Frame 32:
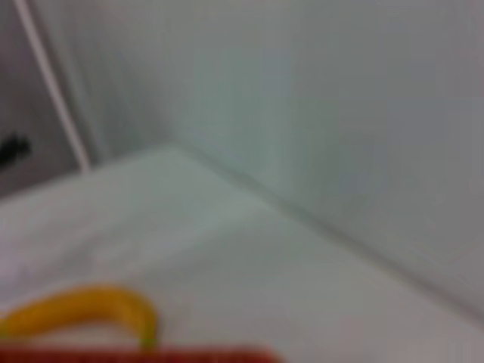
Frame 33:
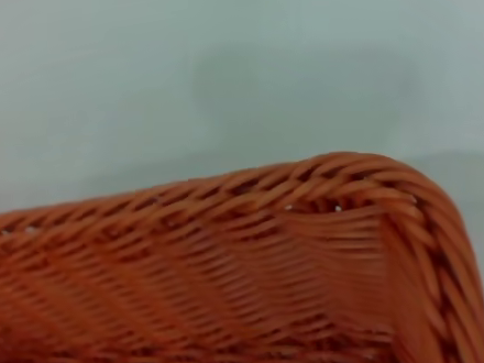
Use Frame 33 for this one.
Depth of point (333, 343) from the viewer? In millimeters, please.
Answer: approximately 254 millimeters
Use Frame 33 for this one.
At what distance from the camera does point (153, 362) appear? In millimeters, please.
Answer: approximately 281 millimeters
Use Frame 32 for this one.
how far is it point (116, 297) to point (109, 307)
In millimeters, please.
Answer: approximately 11 millimeters
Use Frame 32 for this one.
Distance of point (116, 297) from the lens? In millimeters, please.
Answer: approximately 445 millimeters
